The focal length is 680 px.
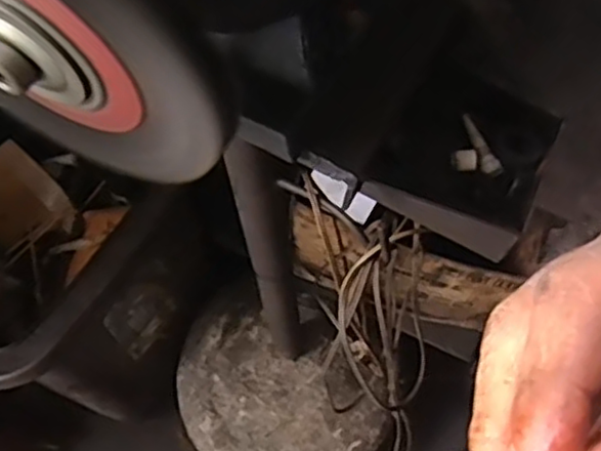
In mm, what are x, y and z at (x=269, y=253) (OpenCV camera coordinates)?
(-30, 28, 732)

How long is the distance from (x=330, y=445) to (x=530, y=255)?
0.448 metres

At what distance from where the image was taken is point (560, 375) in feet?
0.446

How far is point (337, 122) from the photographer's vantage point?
1.210ft

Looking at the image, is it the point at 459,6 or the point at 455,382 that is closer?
the point at 459,6

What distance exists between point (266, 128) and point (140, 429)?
3.689 ft

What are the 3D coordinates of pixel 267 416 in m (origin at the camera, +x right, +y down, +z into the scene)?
(-0.047, 0.300, 1.127)

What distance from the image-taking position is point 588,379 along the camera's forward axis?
0.136 meters

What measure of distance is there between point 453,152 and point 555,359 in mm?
316

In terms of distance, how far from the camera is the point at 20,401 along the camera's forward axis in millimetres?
1295

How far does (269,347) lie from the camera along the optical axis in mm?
1113

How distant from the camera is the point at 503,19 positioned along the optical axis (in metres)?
0.737

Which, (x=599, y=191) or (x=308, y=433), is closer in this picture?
(x=599, y=191)

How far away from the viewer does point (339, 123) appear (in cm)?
37.0

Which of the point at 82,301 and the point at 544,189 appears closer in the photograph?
the point at 544,189

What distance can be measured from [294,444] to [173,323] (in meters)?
0.291

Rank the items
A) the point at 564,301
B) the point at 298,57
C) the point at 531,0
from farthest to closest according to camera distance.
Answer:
the point at 531,0
the point at 298,57
the point at 564,301

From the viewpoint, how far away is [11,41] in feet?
0.769

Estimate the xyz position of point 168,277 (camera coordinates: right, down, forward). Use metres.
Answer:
(-0.206, 0.080, 1.138)

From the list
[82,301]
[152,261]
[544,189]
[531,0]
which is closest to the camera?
[544,189]

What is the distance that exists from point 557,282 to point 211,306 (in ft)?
3.832

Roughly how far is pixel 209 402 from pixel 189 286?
0.195m

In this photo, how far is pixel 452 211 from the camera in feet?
1.242
